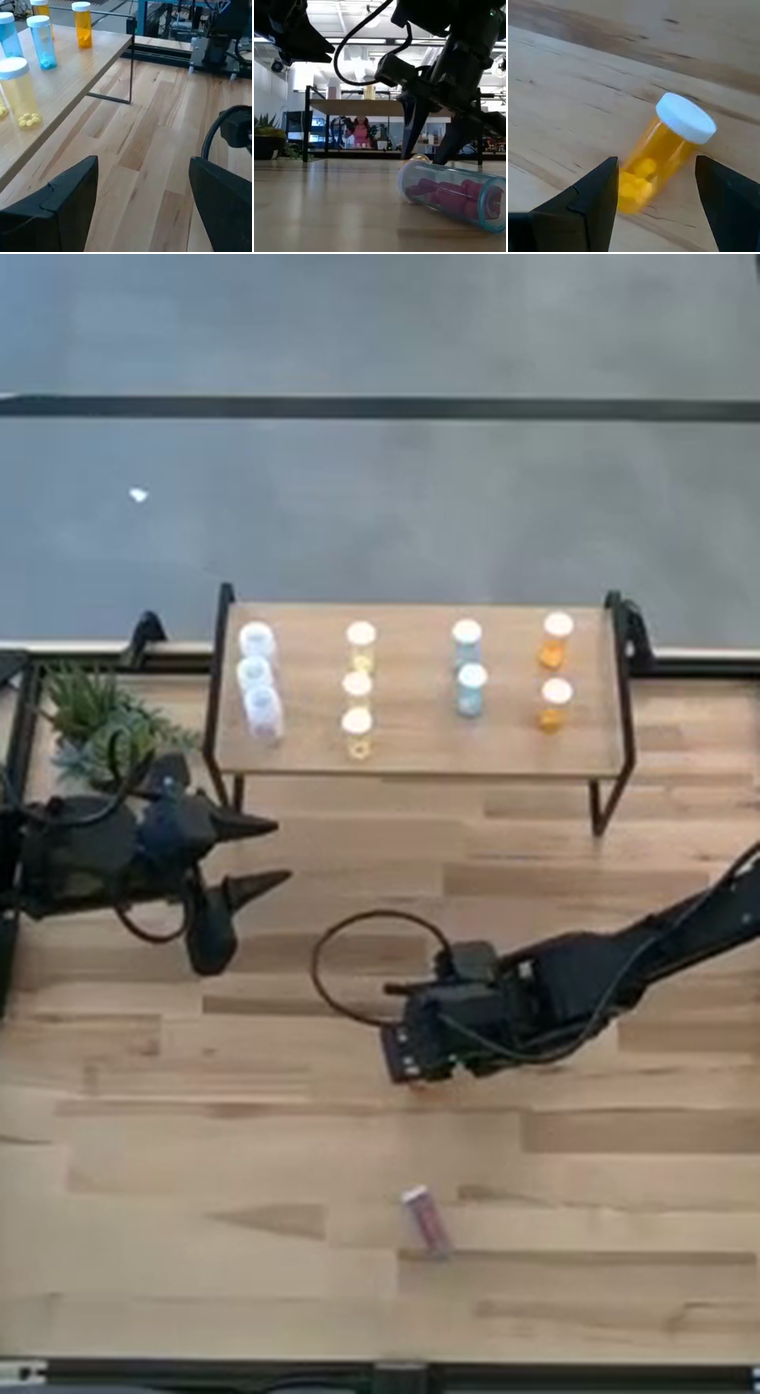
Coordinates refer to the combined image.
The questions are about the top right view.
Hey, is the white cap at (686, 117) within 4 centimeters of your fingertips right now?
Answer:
yes
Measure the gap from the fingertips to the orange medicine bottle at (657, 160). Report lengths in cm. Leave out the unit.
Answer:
0.3
